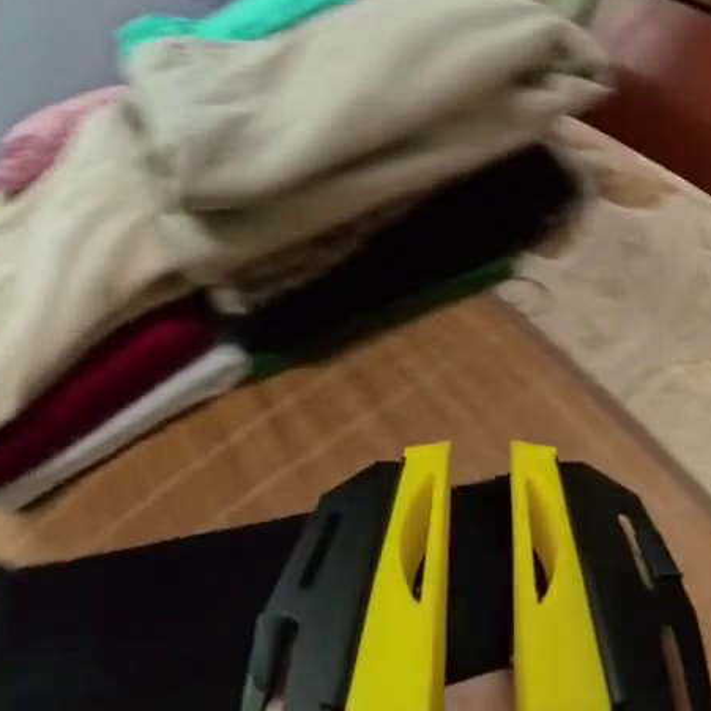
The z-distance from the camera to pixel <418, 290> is 11.9 inches.
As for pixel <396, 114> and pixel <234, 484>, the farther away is pixel <234, 484>.
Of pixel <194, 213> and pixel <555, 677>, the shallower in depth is pixel <555, 677>.
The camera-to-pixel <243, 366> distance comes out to 11.7 inches.
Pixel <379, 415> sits 10.8 inches from the camera.
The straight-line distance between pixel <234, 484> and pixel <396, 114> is 8.9 inches.
